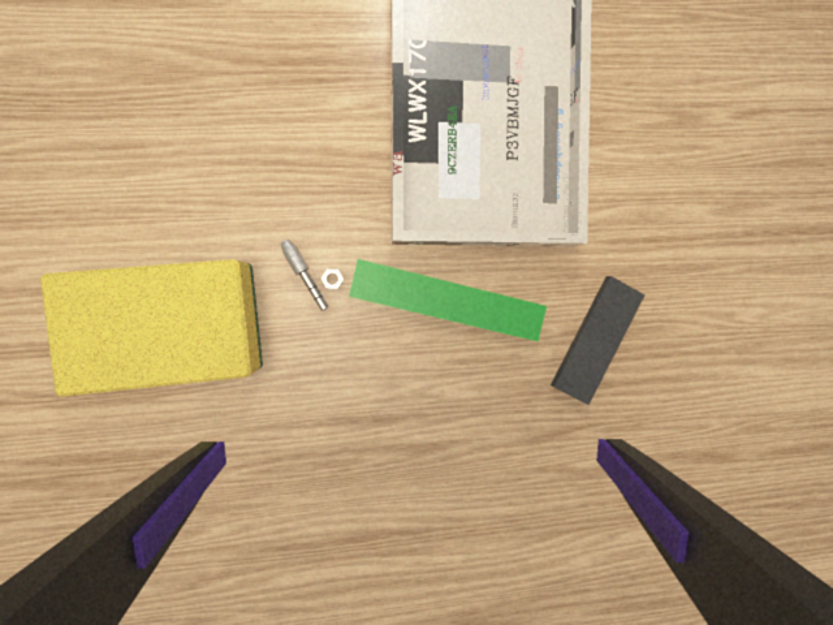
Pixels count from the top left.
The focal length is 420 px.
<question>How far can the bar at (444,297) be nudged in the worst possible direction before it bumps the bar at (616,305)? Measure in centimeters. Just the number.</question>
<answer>2.6</answer>
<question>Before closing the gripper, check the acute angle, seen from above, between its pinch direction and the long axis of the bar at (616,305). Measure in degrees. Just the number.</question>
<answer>62</answer>
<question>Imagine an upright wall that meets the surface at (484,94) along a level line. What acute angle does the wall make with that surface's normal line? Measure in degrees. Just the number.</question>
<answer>0</answer>
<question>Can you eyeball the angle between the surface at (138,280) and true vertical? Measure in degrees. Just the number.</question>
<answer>90</answer>
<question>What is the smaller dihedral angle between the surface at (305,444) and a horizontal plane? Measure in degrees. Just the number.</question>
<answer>0</answer>
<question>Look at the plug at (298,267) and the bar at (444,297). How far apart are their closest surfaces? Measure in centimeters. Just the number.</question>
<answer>1.5</answer>
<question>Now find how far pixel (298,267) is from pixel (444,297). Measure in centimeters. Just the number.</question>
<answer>10.1</answer>
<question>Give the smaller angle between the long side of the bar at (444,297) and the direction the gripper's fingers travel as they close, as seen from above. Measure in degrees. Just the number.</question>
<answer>14</answer>
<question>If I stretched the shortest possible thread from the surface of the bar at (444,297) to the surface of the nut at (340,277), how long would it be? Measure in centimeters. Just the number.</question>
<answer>0.6</answer>
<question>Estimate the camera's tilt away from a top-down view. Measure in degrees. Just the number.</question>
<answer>7</answer>
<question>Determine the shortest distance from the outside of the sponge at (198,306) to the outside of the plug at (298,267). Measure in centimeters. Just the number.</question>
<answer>2.3</answer>
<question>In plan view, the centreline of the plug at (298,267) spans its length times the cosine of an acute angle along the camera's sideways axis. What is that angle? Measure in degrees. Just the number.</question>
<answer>60</answer>
